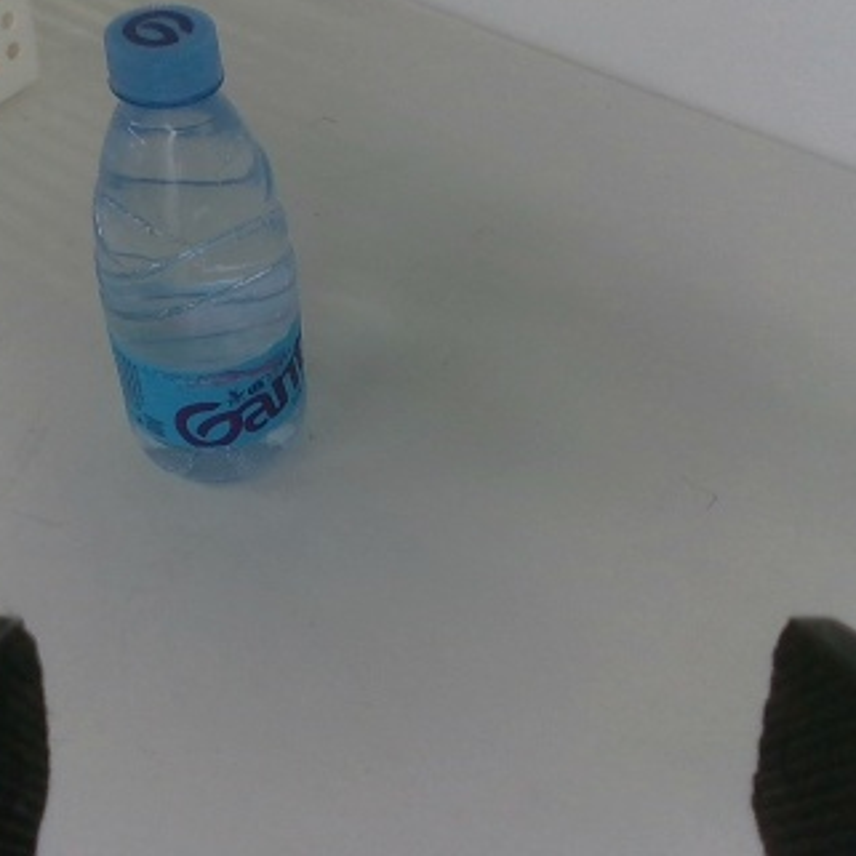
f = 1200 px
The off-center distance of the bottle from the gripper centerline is 5 centimetres to the left.
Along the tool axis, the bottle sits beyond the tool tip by 24 centimetres.
